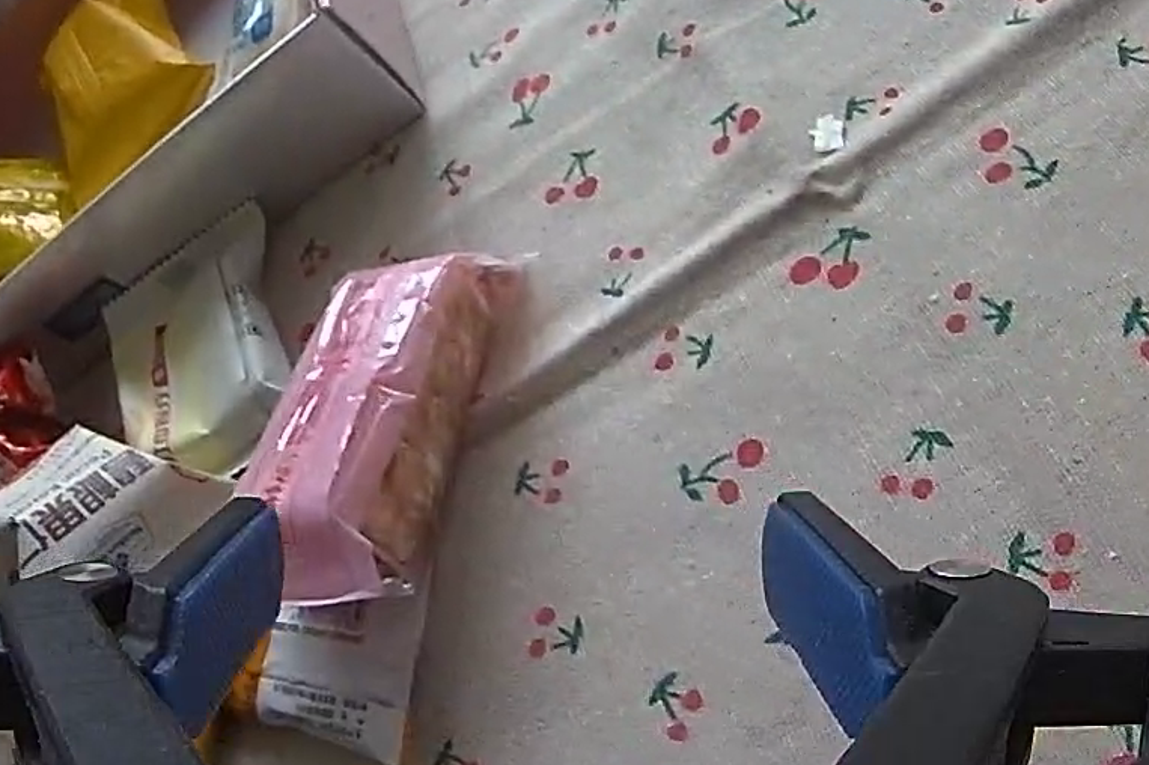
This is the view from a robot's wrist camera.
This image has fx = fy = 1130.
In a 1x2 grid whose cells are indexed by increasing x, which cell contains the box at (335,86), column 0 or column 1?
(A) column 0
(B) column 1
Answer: (A)
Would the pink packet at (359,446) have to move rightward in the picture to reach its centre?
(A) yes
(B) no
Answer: (A)
